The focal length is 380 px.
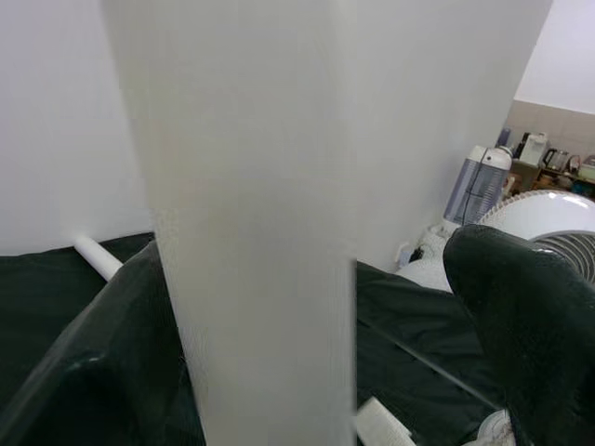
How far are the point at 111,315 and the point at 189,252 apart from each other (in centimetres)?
1.6

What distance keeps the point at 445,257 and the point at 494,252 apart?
19 millimetres

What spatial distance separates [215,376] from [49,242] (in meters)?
0.590

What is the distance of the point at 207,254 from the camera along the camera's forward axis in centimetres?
6.1

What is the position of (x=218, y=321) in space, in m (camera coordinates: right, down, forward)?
(-0.013, 0.016, 0.064)

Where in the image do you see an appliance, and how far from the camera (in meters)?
(474, 187), 1.259 meters

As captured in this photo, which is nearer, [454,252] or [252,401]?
[252,401]

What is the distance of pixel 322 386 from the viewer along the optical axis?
66 mm

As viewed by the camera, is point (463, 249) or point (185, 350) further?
point (463, 249)

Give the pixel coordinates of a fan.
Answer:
(558, 218)

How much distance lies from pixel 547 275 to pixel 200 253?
6.0 centimetres

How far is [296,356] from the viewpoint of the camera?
65 millimetres

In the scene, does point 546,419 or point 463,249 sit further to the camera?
point 463,249

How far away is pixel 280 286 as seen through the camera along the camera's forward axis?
62 mm

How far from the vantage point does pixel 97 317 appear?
2.38 inches

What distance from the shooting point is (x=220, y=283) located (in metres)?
0.062

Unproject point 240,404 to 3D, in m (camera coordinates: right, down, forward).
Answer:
(-0.010, 0.033, 0.070)

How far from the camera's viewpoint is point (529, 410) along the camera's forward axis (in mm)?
64

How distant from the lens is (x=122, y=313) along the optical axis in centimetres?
6.0
